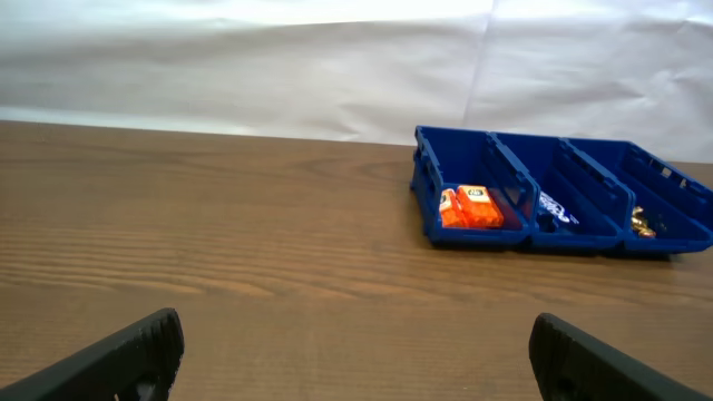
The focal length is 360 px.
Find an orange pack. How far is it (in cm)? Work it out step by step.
Pixel: (481, 212)
Edges: (463, 212), (493, 201)
Size in pixels = √((493 − 463)² + (212 − 201)²) = 32 px
True size ≈ 3.7 cm
Distance from the camera = focal length × true size / size in pixels = 360 × 3.7 / 32 = 41.6 cm
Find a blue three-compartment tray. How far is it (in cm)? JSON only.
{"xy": [603, 177], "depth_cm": 38.7}
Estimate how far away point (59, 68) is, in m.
0.538
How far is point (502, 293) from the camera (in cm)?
34.0
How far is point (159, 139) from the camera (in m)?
0.564
